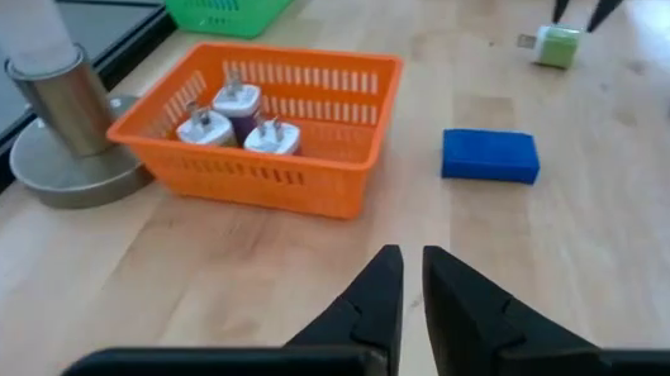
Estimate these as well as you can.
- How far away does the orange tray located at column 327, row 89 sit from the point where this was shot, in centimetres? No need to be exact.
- 29 centimetres
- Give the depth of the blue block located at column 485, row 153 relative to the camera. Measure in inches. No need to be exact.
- 11 inches
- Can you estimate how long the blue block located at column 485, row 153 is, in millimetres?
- 60 millimetres
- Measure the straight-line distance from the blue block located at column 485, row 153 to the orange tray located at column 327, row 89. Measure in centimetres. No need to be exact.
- 12 centimetres
